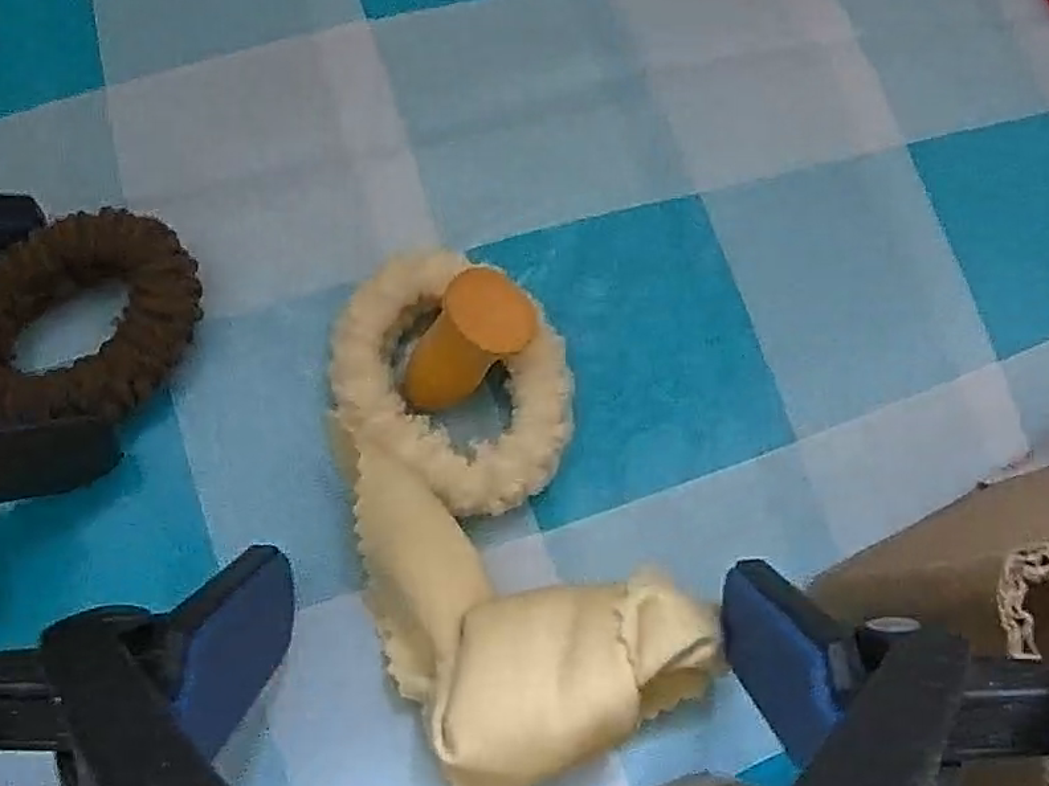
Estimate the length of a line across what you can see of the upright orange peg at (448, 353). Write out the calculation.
Actual size ≈ 2.7 cm
Opposite edges: (405, 397), (517, 286)
Size in the image = √((517 − 405)² + (397 − 286)²) = 158 px
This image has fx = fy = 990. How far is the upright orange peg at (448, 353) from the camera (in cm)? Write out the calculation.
Depth = focal length × actual size / size in the image = 990 × 2.7 / 158 = 16.9 cm
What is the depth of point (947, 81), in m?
0.227
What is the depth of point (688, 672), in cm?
15.2
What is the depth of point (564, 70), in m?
0.206
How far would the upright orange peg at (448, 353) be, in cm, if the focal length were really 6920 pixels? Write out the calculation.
Depth = focal length × actual size / size in the image = 6920 × 2.7 / 158 = 118.3 cm
